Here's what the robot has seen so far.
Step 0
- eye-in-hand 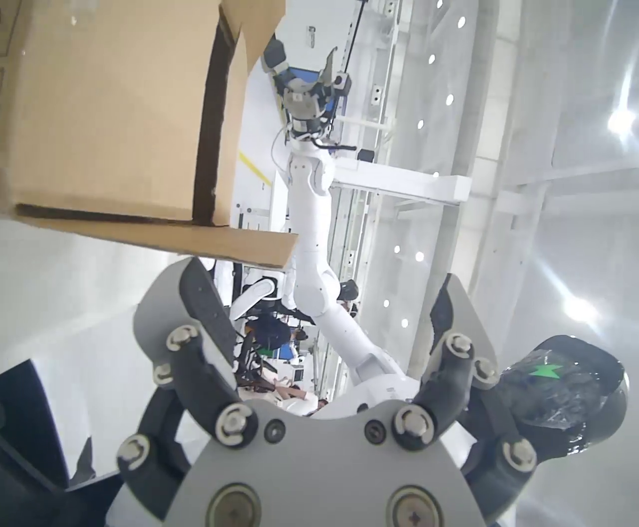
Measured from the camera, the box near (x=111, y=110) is 131 millimetres away.
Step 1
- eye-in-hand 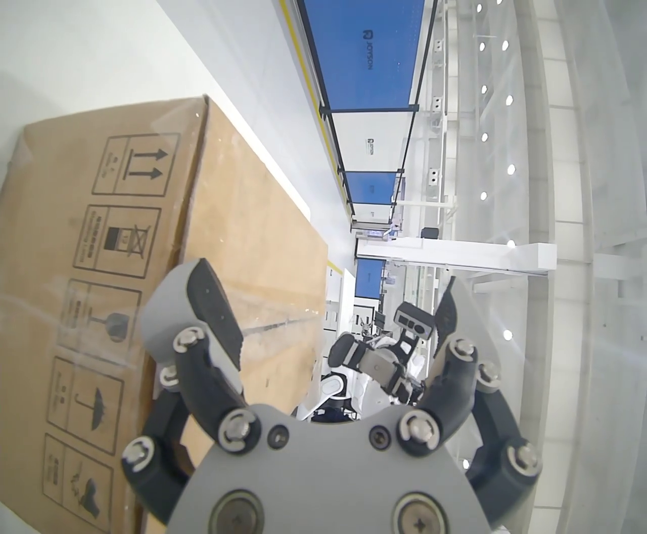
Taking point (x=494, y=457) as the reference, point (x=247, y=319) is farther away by 108 millimetres.
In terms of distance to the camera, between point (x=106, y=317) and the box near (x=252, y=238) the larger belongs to the box near (x=252, y=238).
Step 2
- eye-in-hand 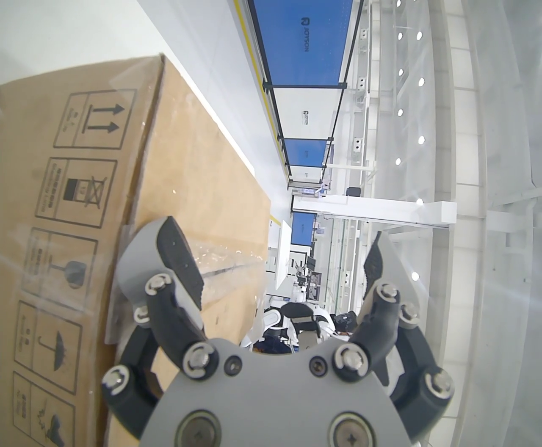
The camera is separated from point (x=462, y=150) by 4268 millimetres.
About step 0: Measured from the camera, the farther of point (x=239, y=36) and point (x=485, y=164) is point (x=485, y=164).
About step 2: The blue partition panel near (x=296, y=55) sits 2270 millimetres from the camera.
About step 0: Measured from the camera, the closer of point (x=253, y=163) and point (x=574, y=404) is point (x=574, y=404).
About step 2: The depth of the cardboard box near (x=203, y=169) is 143 millimetres.
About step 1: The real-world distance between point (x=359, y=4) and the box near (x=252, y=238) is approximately 2523 millimetres.
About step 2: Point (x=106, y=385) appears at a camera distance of 62 millimetres.
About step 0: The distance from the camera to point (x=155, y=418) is 71 millimetres.
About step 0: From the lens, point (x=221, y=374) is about 77 millimetres away.
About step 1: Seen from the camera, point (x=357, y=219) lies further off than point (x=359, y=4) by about 4448 millimetres.
